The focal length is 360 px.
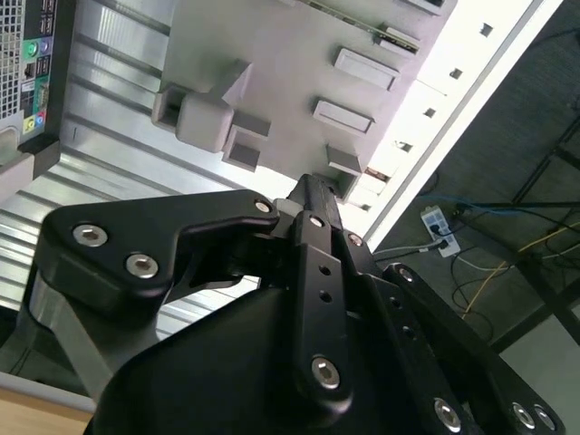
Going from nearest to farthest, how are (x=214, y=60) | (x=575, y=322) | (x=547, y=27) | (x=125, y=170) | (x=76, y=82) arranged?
(x=214, y=60)
(x=76, y=82)
(x=125, y=170)
(x=547, y=27)
(x=575, y=322)

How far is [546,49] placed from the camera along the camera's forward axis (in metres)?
1.034

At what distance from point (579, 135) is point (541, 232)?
367mm

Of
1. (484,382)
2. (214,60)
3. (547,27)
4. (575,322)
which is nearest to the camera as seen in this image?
(484,382)

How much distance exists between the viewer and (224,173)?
0.389 metres

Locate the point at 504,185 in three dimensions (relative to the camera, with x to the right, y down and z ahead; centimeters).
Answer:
(76.8, -10.8, 126.7)

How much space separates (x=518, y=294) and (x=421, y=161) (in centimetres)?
147.6

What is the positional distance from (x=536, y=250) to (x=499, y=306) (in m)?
0.336

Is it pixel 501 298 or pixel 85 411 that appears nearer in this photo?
pixel 85 411

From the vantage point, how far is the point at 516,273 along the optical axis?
1.456 meters

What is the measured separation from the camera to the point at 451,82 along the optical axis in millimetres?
330

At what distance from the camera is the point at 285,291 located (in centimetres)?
9.0

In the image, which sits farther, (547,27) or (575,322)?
(575,322)

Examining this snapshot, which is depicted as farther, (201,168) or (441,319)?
(201,168)

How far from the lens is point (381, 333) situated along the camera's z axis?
0.276ft

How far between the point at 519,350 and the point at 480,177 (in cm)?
90.5

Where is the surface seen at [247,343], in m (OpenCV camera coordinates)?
(-0.008, 0.025, 0.071)

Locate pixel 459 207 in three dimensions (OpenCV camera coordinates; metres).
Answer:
(0.629, -0.031, 1.312)

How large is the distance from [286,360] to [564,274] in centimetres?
175.1

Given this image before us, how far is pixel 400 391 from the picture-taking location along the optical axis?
7.0 cm

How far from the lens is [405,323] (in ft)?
0.287

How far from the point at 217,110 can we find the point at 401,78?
192 mm

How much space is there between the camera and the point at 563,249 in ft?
4.447
